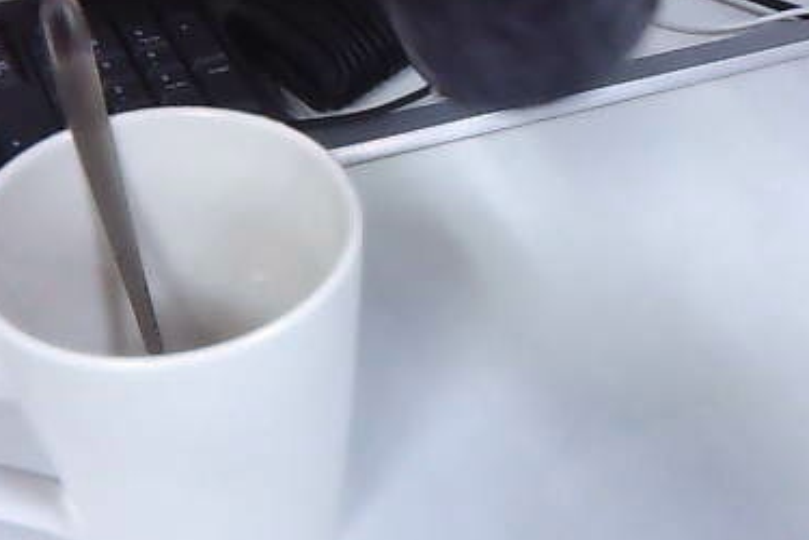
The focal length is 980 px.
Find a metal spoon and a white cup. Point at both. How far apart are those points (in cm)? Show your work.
Metal spoon: pixel (59, 14), depth ≈ 21.5 cm
White cup: pixel (199, 456), depth ≈ 21.2 cm
Offset across the image ≈ 10.1 cm
Depth offset = 21.5 - 21.2 = 0.3 cm
Straight-line distance = √(offset across the image² + depth offset²) = √(10.1² + 0.3²) = 10.1 cm
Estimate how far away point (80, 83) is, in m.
0.22
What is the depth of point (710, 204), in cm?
41.9
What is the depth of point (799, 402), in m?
0.34
